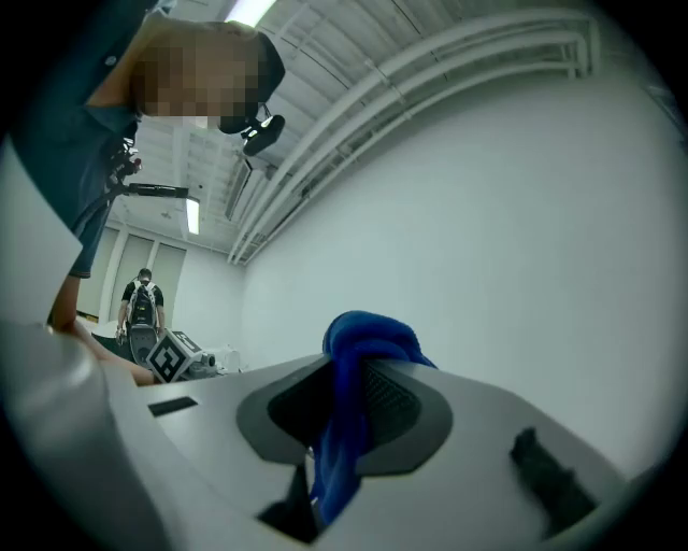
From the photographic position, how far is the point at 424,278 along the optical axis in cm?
75.4

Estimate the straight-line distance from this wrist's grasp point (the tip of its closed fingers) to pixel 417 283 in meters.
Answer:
0.759

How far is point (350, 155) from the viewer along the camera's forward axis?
3.968ft

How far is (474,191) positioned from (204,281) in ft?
15.485

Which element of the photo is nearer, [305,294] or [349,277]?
[349,277]

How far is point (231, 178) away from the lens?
174.2cm

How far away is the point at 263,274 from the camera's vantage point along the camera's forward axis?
2.553 meters

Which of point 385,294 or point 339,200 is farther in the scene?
point 339,200

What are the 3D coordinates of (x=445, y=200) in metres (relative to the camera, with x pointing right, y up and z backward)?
(0.522, 0.392, -0.734)

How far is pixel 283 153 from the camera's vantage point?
1.532m

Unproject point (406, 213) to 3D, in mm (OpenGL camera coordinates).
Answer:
(359, 364, -896)

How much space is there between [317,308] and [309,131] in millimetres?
1432

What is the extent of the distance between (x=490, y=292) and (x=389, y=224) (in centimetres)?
66.8

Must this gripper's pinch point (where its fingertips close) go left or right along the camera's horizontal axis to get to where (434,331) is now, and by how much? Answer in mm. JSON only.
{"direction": "right", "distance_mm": 407}

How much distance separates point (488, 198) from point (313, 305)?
4.505 ft

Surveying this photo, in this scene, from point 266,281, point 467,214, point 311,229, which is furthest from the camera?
point 266,281

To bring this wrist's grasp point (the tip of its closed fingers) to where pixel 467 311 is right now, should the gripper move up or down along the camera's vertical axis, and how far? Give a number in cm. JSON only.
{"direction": "down", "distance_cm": 10.0}

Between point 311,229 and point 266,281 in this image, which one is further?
point 266,281

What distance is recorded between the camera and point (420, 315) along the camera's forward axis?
0.725 m

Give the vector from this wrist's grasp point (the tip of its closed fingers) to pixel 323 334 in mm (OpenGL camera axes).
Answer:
(-171, -398, -1086)

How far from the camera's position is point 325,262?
4.506 ft

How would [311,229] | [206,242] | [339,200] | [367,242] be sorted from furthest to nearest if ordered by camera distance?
[206,242] → [311,229] → [339,200] → [367,242]

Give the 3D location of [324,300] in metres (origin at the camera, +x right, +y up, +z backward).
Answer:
(-0.176, -0.204, -1.268)

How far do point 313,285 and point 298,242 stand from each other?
2.276 ft

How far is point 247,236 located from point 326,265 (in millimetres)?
2202

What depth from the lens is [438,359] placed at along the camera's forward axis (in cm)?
61.6

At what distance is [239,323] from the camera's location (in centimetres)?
338.7
